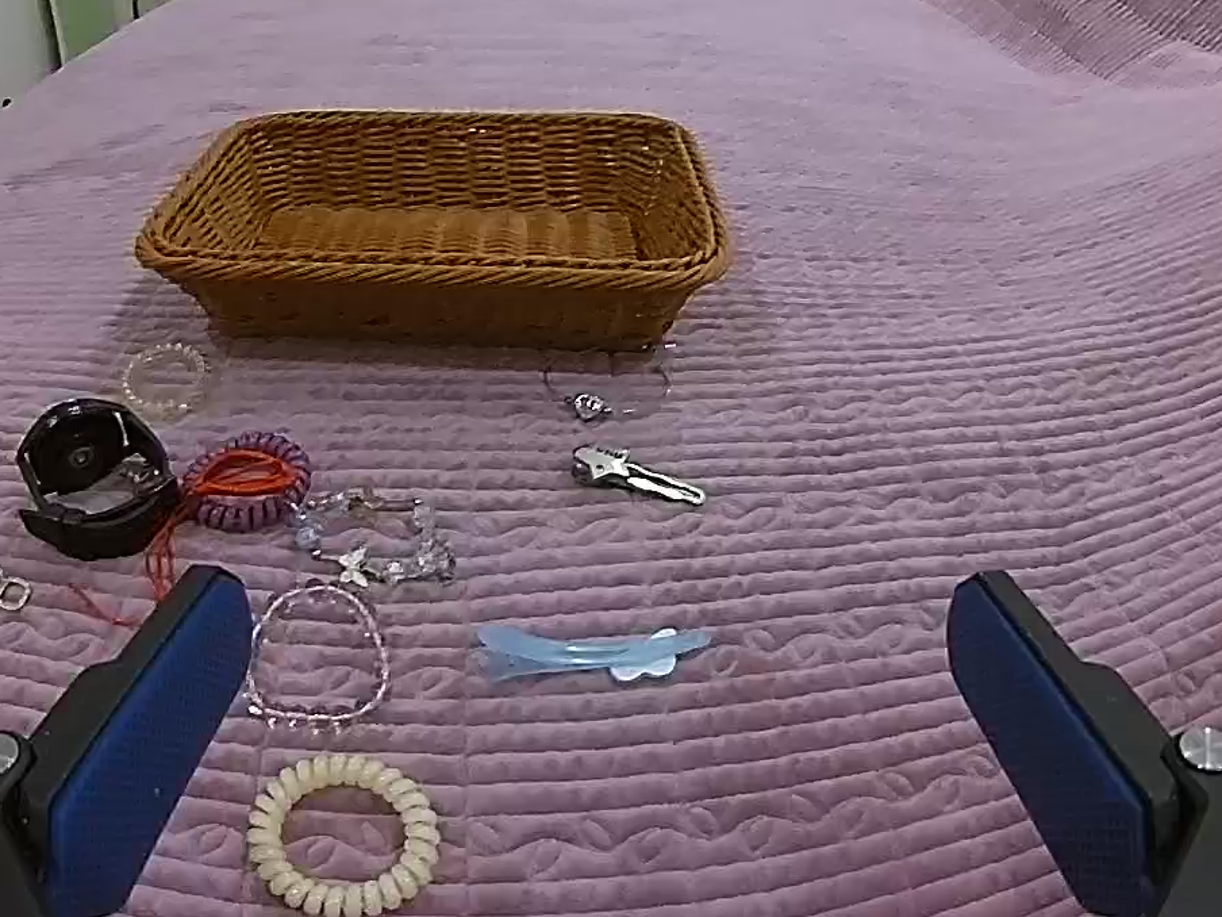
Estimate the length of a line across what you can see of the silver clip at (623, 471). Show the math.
True span ~ 5.5 cm
Opposite edges: (572, 460), (701, 489)
Span in pixels = sqrt((701 - 572)**2 + (489 - 460)**2) = 132 px
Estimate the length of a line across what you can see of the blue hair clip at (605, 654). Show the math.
True span ~ 6.9 cm
Opposite edges: (484, 652), (688, 656)
Span in pixels = sqrt((688 - 484)**2 + (656 - 652)**2) = 204 px
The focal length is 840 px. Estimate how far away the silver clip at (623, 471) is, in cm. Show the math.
Distance from the camera = focal length * true span / span in pixels = 840 * 5.5 / 132 = 35.0 cm
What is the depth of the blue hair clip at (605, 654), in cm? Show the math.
Distance from the camera = focal length * true span / span in pixels = 840 * 6.9 / 204 = 28.4 cm
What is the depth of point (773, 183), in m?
0.607
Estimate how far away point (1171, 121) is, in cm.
69.8
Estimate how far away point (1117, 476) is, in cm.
35.3
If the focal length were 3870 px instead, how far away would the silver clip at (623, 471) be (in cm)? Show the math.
Distance from the camera = focal length * true span / span in pixels = 3870 * 5.5 / 132 = 161.2 cm
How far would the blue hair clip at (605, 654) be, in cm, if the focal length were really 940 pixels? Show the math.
Distance from the camera = focal length * true span / span in pixels = 940 * 6.9 / 204 = 31.8 cm
